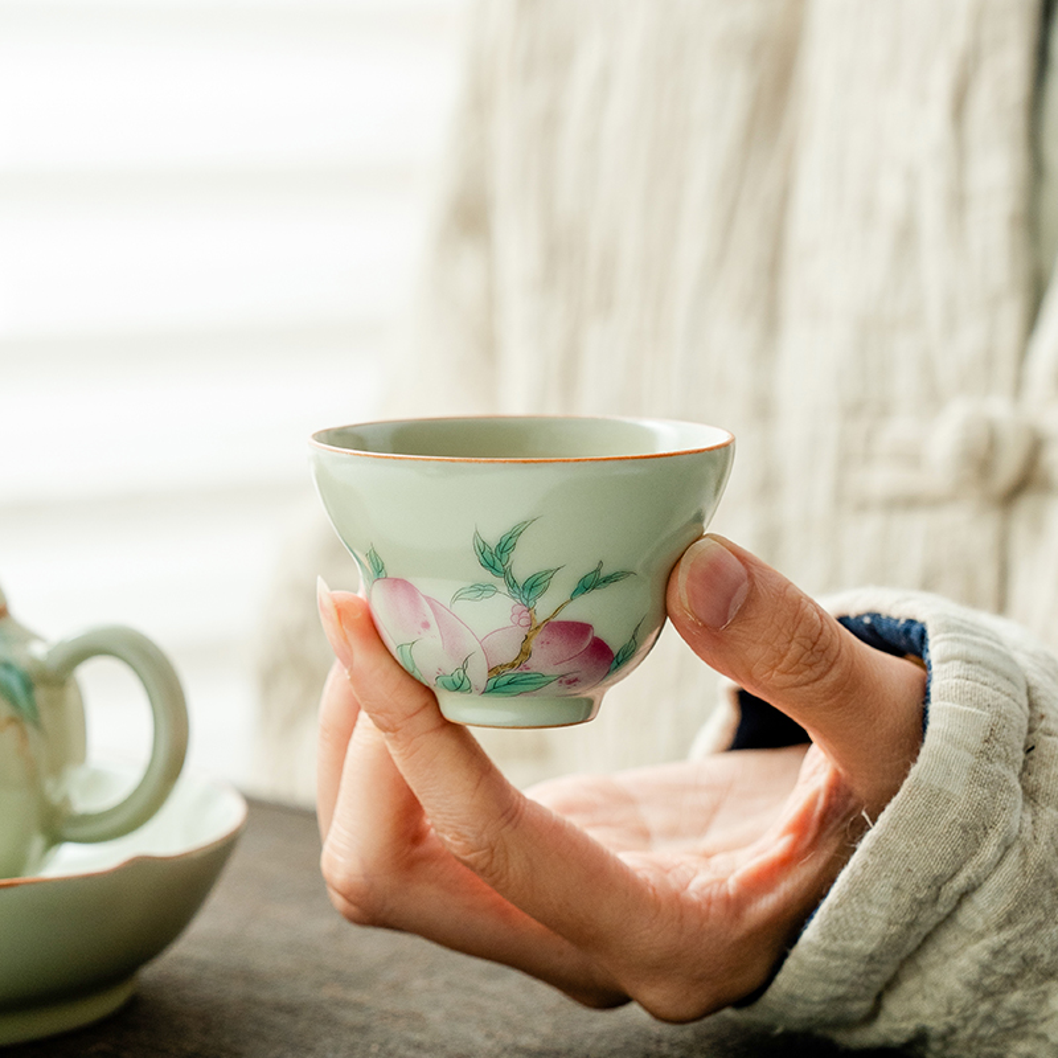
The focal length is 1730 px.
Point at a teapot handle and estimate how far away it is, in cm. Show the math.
Pixel: (163, 729)
Edges: (126, 628), (134, 829)
Apparent size = √((134 − 126)² + (829 − 628)²) = 201 px
True size ≈ 4.3 cm
Distance = focal length × true size ÷ apparent size = 1730 × 4.3 ÷ 201 = 37.0 cm
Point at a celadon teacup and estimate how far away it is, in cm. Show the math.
Pixel: (521, 548)
Edges: (355, 556), (704, 528)
Apparent size = √((704 − 355)² + (556 − 528)²) = 350 px
True size ≈ 5.8 cm
Distance = focal length × true size ÷ apparent size = 1730 × 5.8 ÷ 350 = 28.7 cm
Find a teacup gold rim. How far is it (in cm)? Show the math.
Pixel: (520, 459)
Edges: (310, 439), (734, 439)
Apparent size = 734 − 310 = 424 px
True size ≈ 7.2 cm
Distance = focal length × true size ÷ apparent size = 1730 × 7.2 ÷ 424 = 29.4 cm
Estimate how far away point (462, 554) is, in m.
0.279
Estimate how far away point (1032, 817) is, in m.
0.315
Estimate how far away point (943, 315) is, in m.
0.526
